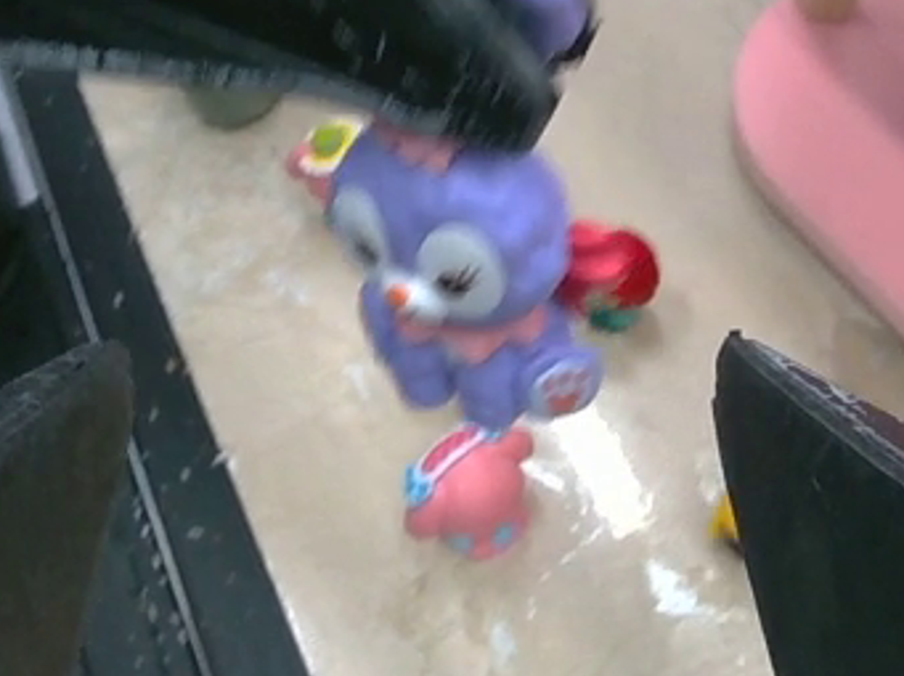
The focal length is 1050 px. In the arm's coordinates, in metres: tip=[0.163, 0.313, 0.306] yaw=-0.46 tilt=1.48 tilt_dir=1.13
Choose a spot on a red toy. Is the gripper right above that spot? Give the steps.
Red toy: at (467, 486)
Spot straight below the gripper: (417, 361)
Error right in the picture ~ -0.019 m, ignoring height (the point only appears right of the landing spot because of the viewpoint)
Error up in the picture ~ 0.072 m, ignoring height (the point only appears below the landing spot because of the viewpoint)
Picture right, in the arm's axes = (cos(yaw), sin(yaw)) = (cos(-0.46), sin(-0.46)) = (0.896, -0.444)
Picture up, in the arm's axes = (-sin(yaw), cos(yaw)) = (0.444, 0.896)
Move = error right * picture right + error up * picture up = -0.019 * (0.896, -0.444) + 0.072 * (0.444, 0.896) = (0.015, 0.073) m
Goal = tip + move = (0.163, 0.313) + (0.015, 0.073) = (0.178, 0.386) m
Length of the move = sqrt(0.015**2 + 0.073**2) = 0.075 m
Lined up (within 0.02 m)? 0.075 >= 0.02, so no
